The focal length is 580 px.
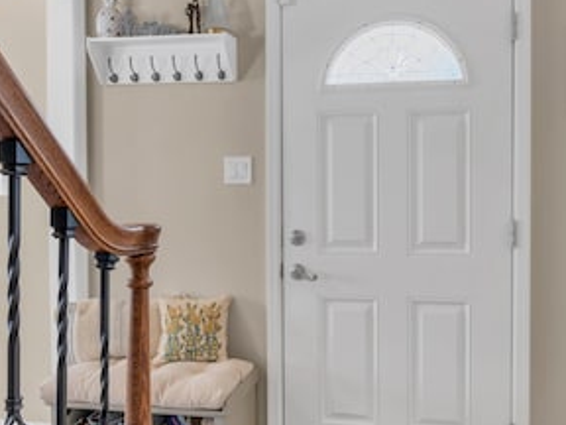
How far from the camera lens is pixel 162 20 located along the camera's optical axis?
2626 millimetres

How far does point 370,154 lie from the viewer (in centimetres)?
239

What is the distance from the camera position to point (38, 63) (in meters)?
2.78

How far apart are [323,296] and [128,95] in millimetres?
1254

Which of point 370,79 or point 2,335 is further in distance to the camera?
point 2,335

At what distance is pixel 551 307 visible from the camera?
2.25 meters

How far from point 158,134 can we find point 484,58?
144cm

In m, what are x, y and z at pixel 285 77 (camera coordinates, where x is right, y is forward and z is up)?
(0.02, 2.48, 0.58)

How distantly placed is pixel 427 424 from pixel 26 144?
2.01m

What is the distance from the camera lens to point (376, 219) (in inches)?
94.3

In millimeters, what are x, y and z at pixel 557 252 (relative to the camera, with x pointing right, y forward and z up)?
(1098, 2240, -160)

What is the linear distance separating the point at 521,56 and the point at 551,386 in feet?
4.34

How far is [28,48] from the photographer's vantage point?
9.18ft

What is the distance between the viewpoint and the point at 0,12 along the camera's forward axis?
2.82m

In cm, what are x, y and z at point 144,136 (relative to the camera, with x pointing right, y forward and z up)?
(-61, 267, 34)

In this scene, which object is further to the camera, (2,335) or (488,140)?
(2,335)

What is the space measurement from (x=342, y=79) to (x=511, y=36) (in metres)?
0.70

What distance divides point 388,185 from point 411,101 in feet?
1.18

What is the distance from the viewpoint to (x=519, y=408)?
2.27 meters

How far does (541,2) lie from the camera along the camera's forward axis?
2.22 metres

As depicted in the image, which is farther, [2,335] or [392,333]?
[2,335]
